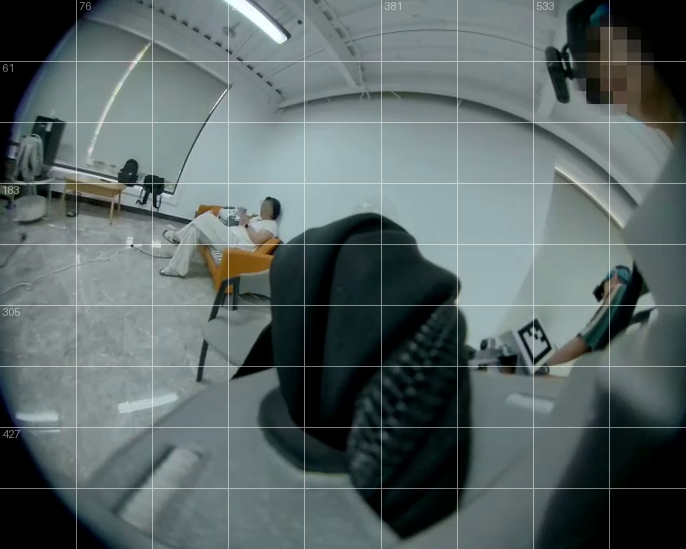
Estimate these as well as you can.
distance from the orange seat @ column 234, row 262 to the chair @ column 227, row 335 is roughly 77.4 cm
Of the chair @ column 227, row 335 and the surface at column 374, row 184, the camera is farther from the surface at column 374, row 184.
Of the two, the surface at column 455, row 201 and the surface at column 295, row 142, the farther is the surface at column 295, row 142.
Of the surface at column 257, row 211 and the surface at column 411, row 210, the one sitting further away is the surface at column 257, row 211.
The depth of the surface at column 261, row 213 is 165.9 cm.
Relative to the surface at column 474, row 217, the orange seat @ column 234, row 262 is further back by 18.4 cm.
